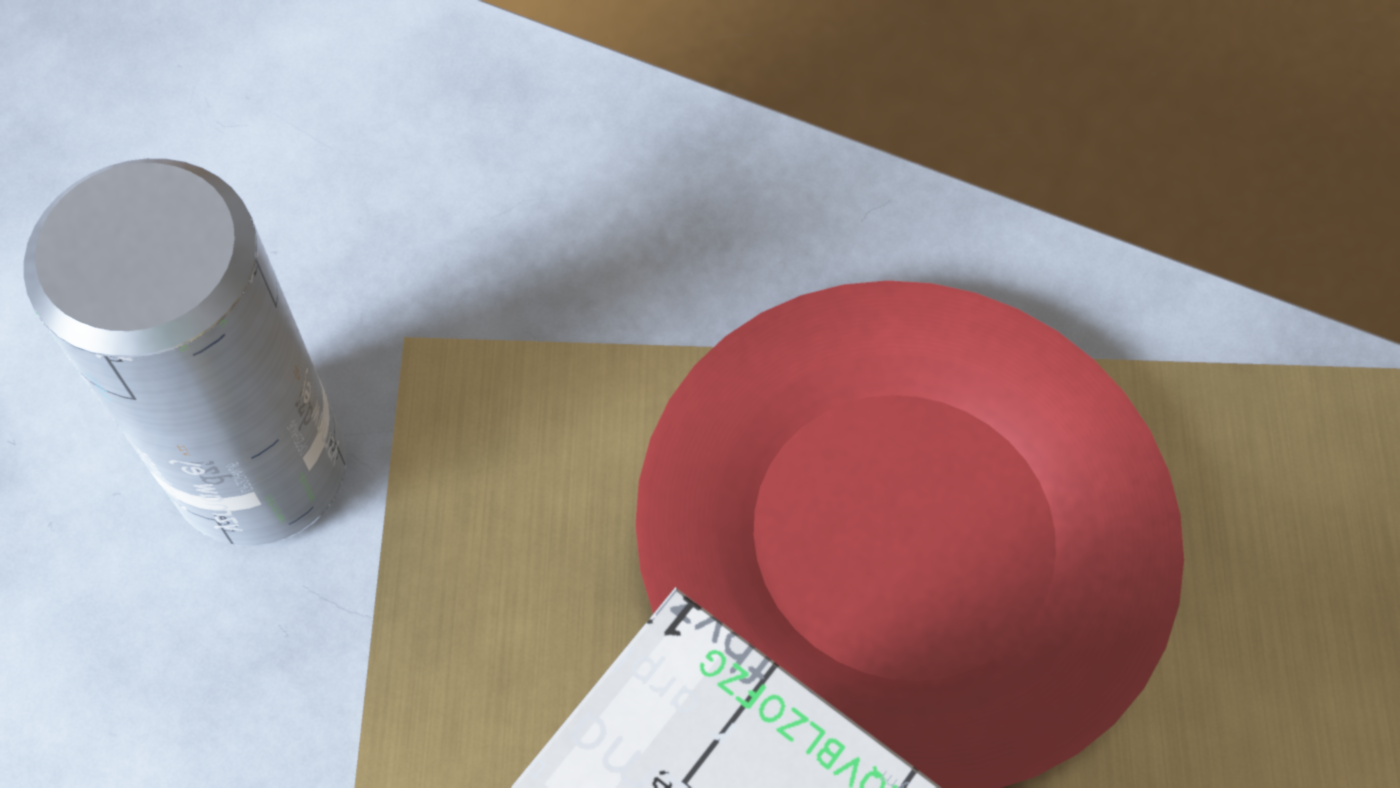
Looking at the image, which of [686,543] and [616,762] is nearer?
[616,762]

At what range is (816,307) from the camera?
19.78 inches

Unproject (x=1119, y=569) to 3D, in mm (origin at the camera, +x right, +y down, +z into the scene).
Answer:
(124, 52, 471)

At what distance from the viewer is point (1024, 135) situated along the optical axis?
4.627 ft

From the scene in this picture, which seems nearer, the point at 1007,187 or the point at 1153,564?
the point at 1153,564

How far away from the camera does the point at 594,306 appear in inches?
20.32

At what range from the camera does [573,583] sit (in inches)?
18.71

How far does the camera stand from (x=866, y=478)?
489 millimetres

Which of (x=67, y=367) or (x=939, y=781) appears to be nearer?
(x=939, y=781)

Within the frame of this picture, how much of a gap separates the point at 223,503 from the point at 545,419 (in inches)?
4.07

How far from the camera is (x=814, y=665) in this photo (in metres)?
0.460

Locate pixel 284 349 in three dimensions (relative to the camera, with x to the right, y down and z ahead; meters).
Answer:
(-0.105, -0.011, 0.404)

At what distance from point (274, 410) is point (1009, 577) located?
0.716 feet

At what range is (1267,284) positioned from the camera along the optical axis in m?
1.353

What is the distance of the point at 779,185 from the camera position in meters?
0.538

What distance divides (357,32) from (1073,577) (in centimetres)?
30.6

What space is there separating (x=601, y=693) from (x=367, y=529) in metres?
0.209

